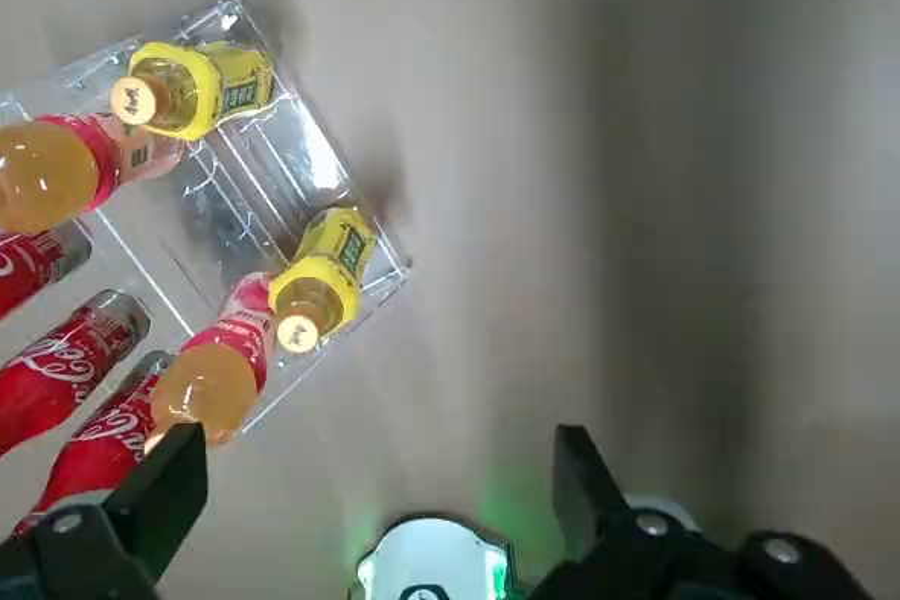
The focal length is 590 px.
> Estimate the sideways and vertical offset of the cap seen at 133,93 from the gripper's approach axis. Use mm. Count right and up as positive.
[-165, 115]
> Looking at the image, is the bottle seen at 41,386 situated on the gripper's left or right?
left
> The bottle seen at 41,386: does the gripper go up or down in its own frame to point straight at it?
down
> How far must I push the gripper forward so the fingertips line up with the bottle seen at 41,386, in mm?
198
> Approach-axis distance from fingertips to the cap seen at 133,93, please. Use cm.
21.1
